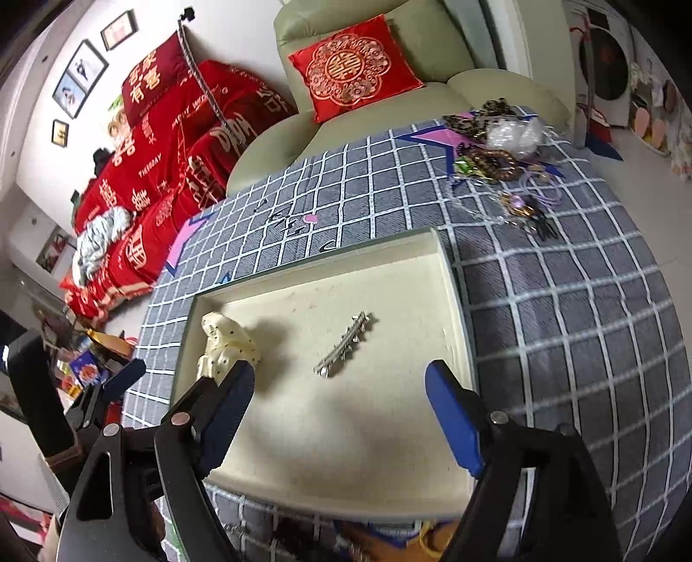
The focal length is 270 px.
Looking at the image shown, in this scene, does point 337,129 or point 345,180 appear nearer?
point 345,180

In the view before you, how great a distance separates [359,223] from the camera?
29.0 centimetres

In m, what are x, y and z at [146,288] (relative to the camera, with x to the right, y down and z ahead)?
(-1.246, -0.048, 1.401)

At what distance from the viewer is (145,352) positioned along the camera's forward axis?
0.367 meters

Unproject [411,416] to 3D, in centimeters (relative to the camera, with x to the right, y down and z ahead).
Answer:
(5.1, 8.6, 17.1)

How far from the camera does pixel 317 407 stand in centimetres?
20.2

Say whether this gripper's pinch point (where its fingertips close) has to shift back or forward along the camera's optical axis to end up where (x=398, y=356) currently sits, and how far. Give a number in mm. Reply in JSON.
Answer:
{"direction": "forward", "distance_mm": 68}

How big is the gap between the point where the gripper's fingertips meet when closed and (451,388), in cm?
5.7

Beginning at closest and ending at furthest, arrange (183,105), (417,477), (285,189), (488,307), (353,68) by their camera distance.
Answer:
(417,477) → (488,307) → (285,189) → (353,68) → (183,105)

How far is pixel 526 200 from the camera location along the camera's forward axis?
20.9 cm

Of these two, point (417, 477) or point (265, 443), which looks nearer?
point (417, 477)

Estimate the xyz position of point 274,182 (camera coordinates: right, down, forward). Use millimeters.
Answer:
(-116, -204, 440)

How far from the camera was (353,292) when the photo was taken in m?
0.244

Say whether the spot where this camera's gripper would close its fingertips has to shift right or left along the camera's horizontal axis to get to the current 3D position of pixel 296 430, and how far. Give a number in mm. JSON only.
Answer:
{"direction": "left", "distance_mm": 36}

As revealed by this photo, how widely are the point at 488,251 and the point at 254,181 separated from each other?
63.9 centimetres

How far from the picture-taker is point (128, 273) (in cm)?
128.3

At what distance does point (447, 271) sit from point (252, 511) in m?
0.268

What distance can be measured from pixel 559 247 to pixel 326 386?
24.2 centimetres

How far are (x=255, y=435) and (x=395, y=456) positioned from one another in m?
0.128

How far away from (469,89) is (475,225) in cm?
67.8

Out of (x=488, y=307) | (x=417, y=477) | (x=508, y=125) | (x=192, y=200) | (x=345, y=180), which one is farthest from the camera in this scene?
(x=192, y=200)

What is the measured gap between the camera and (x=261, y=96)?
110.6 cm

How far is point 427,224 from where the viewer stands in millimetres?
249

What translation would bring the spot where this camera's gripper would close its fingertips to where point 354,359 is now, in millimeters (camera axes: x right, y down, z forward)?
(12, 15, 81)

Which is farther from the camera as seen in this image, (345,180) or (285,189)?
(285,189)

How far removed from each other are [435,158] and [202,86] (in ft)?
2.833

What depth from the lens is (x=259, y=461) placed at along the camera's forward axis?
197 millimetres
